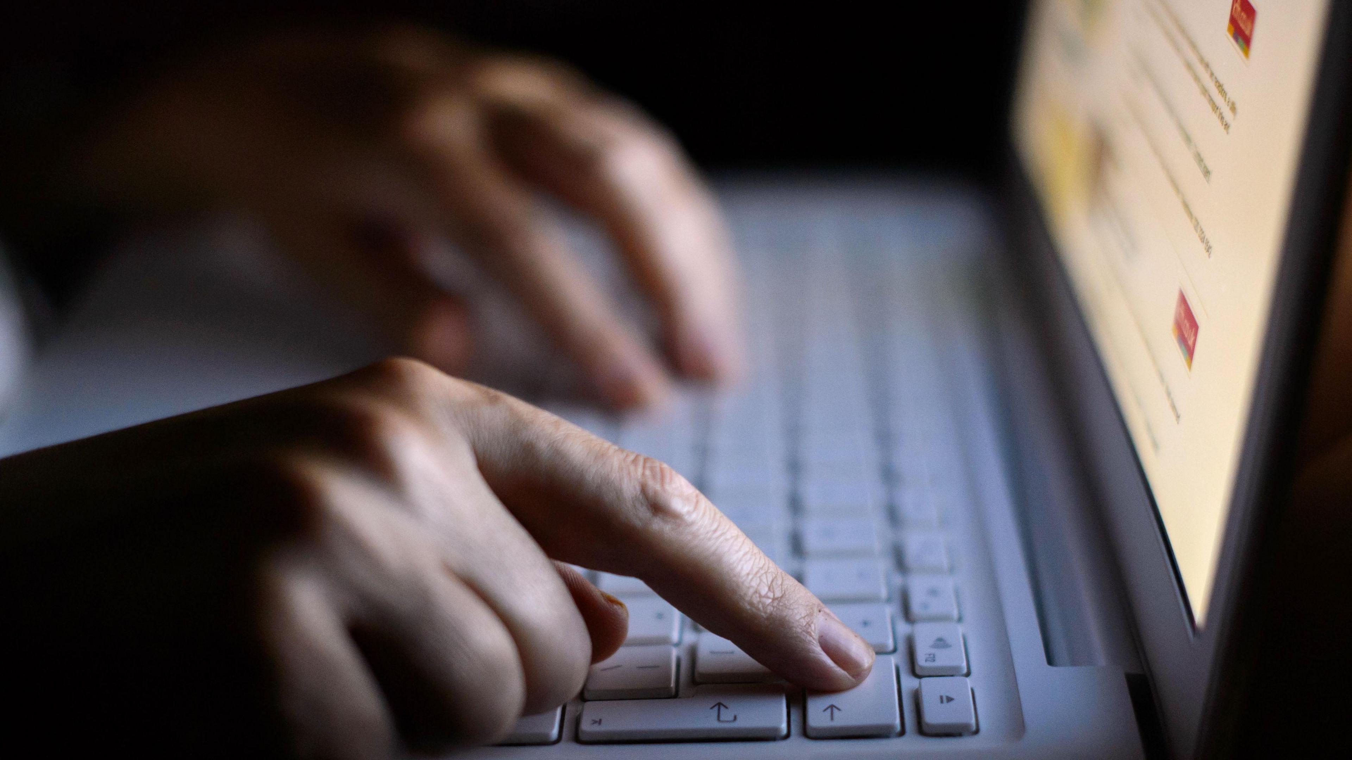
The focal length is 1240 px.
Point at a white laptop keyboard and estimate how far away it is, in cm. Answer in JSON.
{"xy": [807, 511], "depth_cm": 28.4}
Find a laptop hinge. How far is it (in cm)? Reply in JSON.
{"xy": [1055, 506], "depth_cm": 29.0}
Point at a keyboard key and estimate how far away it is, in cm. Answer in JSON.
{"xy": [688, 716], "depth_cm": 22.6}
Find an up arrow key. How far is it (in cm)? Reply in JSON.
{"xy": [857, 706], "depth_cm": 22.5}
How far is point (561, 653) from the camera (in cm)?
21.3
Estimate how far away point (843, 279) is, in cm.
41.0
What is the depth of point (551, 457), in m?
0.218
